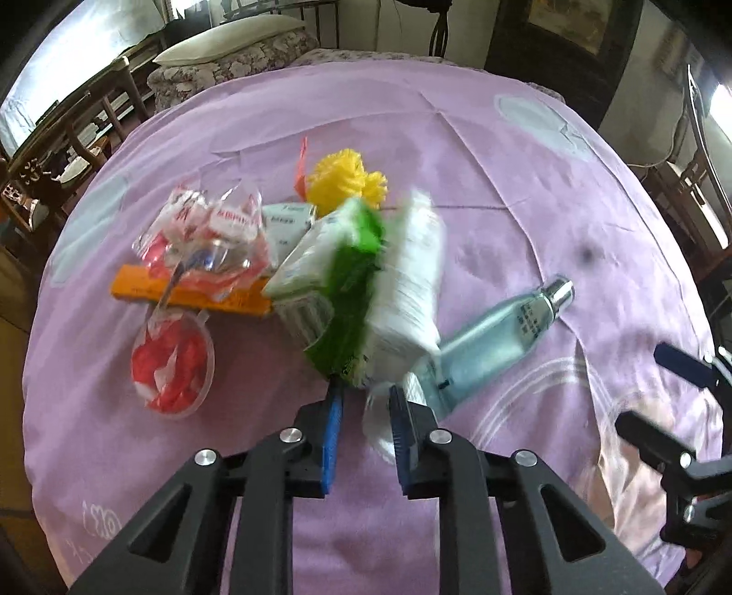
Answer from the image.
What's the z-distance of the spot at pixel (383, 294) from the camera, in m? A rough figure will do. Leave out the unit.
0.09
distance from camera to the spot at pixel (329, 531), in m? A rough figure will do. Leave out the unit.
0.11
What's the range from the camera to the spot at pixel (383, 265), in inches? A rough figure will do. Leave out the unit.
4
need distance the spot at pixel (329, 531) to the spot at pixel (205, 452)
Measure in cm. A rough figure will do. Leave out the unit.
8
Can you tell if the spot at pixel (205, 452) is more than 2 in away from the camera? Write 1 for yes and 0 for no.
1
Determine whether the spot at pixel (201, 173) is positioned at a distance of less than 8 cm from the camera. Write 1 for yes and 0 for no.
0
